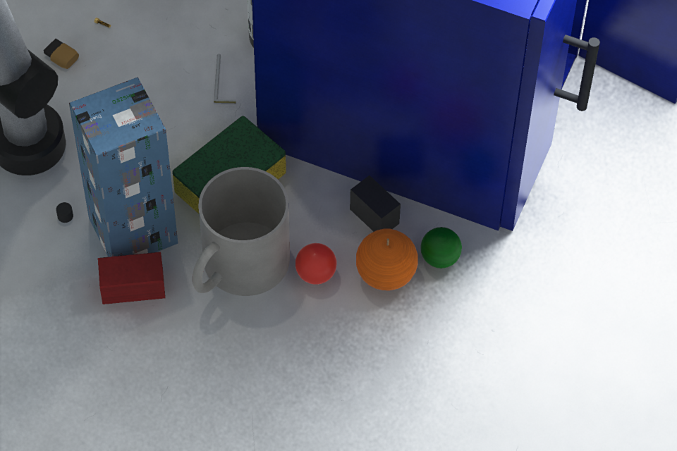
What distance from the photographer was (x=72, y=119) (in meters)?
1.998

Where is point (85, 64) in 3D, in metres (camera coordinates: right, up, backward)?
(-0.280, 0.179, -2.268)

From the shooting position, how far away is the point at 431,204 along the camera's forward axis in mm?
2169

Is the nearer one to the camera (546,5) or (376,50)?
(546,5)

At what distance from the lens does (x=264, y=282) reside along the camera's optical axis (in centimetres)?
209.9

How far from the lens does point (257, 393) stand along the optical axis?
205.3 centimetres

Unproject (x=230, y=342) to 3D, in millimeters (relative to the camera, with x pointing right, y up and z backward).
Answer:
(-110, -120, -2084)

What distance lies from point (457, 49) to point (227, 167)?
33.2 centimetres

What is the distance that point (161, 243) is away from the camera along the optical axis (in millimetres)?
2130

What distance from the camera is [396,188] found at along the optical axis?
2172mm

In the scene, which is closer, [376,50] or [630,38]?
[376,50]

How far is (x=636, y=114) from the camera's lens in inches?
88.20

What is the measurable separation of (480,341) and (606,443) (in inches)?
6.54

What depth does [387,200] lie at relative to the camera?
2131mm

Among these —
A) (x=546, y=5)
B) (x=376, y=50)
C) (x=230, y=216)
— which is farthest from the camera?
(x=230, y=216)

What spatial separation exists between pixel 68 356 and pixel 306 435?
25.7 centimetres

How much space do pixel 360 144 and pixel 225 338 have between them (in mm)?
247
